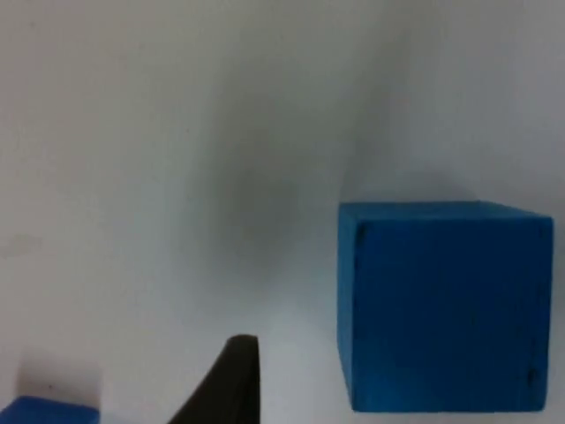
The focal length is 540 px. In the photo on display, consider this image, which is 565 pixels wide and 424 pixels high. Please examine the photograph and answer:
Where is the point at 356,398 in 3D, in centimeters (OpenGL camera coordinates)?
(1.8, -4.1, -13.0)

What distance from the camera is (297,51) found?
17.6 centimetres

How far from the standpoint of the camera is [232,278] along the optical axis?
181 millimetres

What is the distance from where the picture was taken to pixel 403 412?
13.0 centimetres

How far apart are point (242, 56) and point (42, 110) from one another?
0.223ft

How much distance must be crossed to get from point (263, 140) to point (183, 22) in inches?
1.81

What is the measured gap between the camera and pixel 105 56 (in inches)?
6.99

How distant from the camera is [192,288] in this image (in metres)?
0.181

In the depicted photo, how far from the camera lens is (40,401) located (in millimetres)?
185

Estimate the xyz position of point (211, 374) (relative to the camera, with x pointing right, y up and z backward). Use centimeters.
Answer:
(-1.3, -2.6, -9.7)

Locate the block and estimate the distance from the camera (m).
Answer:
[442, 305], 0.127 m

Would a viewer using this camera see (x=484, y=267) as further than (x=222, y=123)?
No

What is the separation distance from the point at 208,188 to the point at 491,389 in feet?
0.338

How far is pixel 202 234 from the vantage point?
0.180m

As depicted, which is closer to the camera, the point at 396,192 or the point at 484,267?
the point at 484,267

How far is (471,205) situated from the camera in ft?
0.538

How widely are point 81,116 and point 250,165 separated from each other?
0.189 feet
